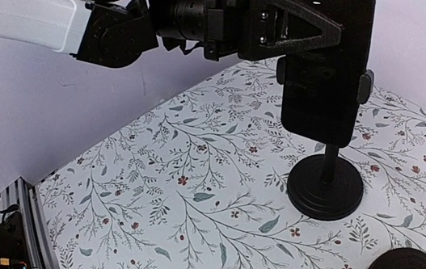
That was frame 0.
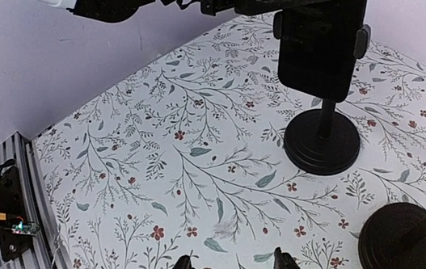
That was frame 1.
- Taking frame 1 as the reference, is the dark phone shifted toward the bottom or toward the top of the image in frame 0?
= toward the bottom
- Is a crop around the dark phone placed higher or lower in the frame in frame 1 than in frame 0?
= higher
